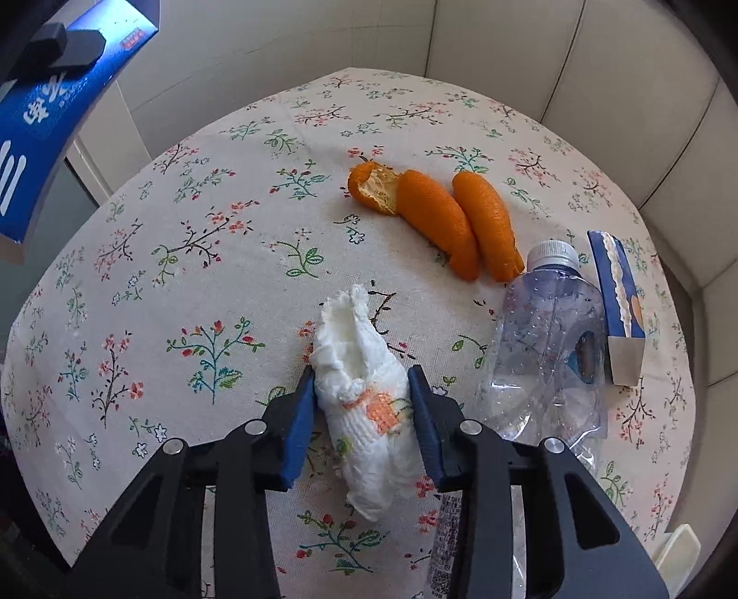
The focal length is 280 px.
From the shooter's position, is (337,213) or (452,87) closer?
(337,213)

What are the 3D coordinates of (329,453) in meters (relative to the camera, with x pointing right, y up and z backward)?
(-0.015, -0.065, -0.113)

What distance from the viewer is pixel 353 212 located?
0.173m

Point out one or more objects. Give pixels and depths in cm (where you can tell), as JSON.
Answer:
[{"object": "round table", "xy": [185, 231], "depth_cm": 16.5}, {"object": "crumpled white tissue", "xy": [365, 396], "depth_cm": 10.0}, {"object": "small blue box", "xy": [618, 290]}, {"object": "crushed clear bottle", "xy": [549, 341]}]

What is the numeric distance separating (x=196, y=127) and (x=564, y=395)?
21.06 inches

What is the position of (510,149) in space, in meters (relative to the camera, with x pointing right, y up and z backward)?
(0.136, 0.144, -0.207)

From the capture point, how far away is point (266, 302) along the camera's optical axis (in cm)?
14.4

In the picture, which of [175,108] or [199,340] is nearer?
[199,340]

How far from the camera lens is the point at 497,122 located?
0.747 ft

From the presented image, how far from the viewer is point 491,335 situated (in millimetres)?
140

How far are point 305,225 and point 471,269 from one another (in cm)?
10.1

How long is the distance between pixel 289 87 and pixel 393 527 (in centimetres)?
62.5

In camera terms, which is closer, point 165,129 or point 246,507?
point 246,507

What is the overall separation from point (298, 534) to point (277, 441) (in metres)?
0.066

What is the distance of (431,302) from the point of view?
0.484ft

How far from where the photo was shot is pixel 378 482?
89 mm

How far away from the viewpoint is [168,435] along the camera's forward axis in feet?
0.358

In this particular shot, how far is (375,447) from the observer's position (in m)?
0.092
